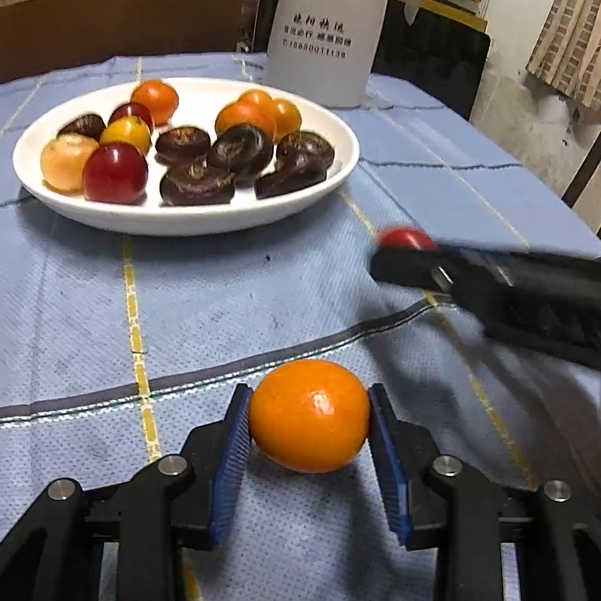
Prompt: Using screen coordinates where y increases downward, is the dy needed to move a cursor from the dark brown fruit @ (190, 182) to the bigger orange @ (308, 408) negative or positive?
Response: positive

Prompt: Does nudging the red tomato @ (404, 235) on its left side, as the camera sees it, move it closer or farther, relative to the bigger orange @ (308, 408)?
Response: farther

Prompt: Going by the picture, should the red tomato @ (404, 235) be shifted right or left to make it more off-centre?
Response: right

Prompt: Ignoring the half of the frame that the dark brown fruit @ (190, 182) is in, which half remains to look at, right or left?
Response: right

